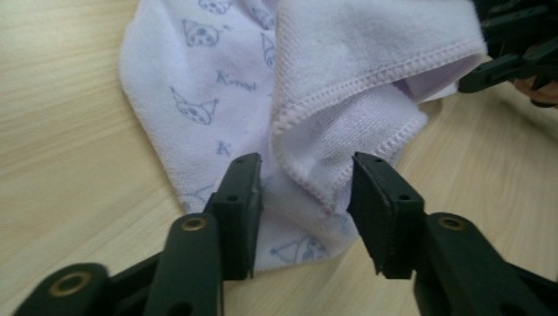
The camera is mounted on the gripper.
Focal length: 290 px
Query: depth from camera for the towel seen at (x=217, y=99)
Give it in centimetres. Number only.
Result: 17.0
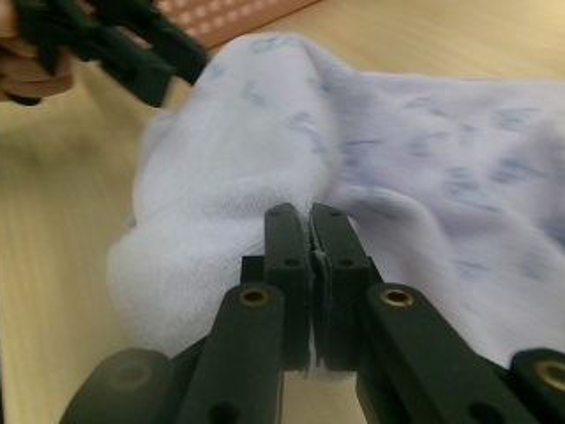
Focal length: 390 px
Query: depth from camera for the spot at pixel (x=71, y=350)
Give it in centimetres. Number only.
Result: 19.6
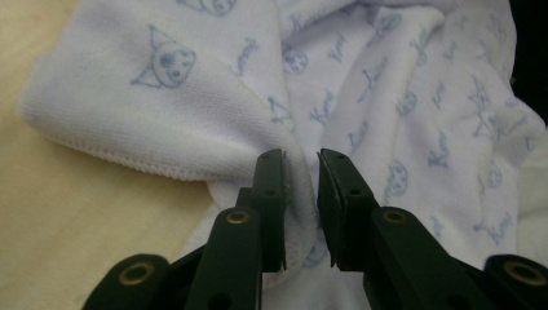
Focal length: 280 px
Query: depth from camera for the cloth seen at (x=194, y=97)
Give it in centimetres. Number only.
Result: 10.6
